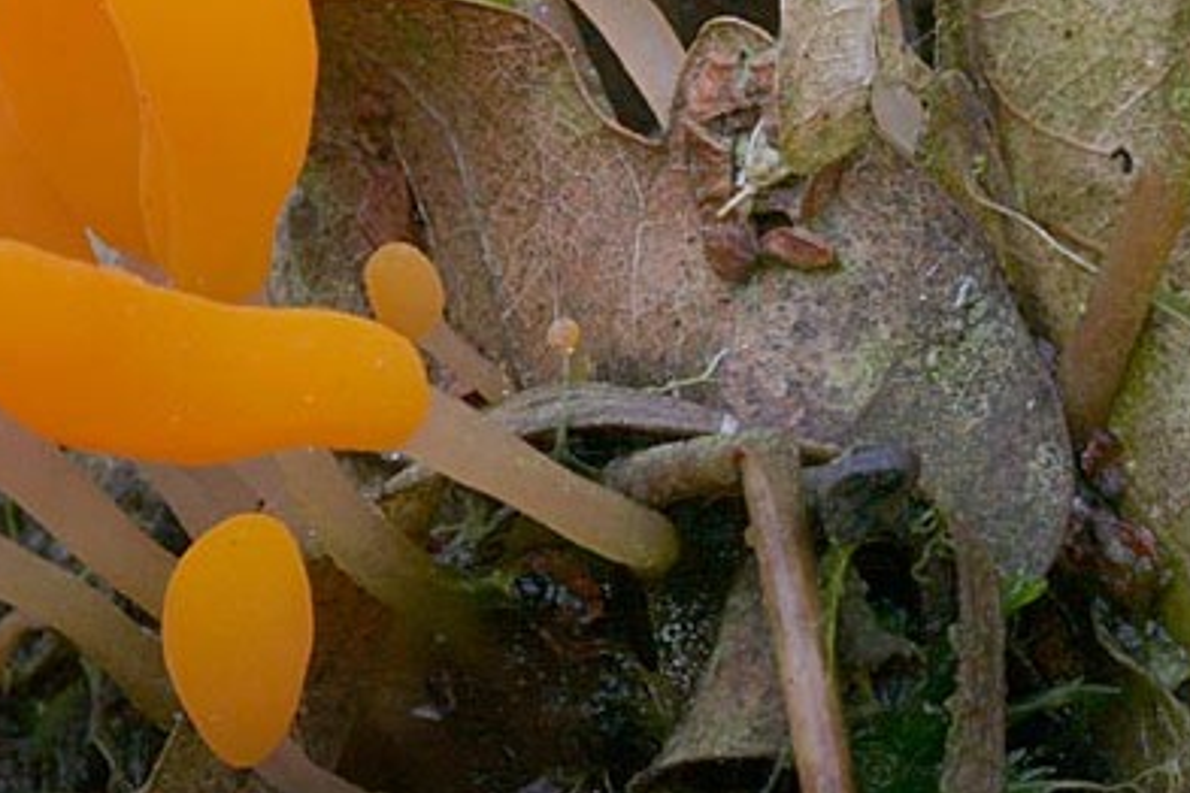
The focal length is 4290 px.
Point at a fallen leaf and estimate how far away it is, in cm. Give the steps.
Pixel: (643, 252)
Opposite edges: (322, 83), (1067, 446)
Apparent size = sqrt((1067 - 322)^2 + (446 - 83)^2) = 829 px
Real size: about 2.3 cm
Depth = focal length * real size / apparent size = 4290 * 2.3 / 829 = 11.9 cm
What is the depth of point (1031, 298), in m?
0.115
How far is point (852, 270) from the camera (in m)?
0.113
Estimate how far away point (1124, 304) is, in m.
0.110
